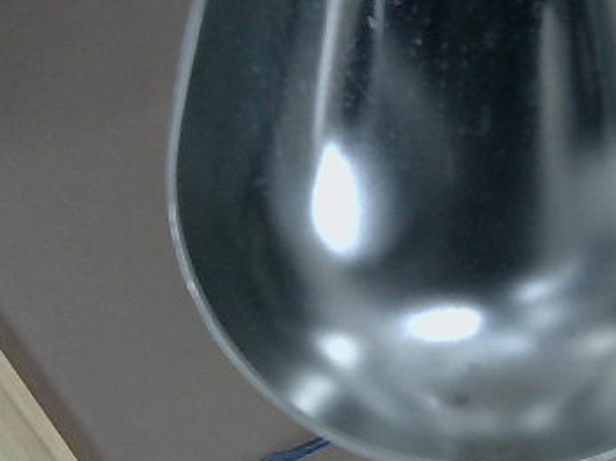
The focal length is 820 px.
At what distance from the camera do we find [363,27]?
15.0cm

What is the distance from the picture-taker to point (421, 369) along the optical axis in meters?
0.138

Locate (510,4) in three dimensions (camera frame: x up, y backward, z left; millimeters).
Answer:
(40, -146, -36)

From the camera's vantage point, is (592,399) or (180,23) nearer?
(592,399)

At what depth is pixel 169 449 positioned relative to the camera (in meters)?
0.406

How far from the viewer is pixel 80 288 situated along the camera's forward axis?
0.381 metres

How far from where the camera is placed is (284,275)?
147mm

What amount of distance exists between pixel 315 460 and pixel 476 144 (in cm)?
30.4

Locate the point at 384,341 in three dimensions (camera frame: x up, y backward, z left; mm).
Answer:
(-19, -140, -13)

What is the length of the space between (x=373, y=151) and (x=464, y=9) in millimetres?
30

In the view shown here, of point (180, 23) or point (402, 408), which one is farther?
point (180, 23)

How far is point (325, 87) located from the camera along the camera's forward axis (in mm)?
150

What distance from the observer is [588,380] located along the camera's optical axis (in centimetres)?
13.5

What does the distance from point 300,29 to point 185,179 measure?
0.034 metres

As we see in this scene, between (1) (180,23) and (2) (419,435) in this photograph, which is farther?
(1) (180,23)

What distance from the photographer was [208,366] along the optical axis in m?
0.397

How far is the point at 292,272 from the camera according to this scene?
14.7cm

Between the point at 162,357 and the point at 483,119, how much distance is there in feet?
0.916

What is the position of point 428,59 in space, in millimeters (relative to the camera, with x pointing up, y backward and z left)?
(30, -147, -21)

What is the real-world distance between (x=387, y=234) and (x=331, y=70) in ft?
0.104
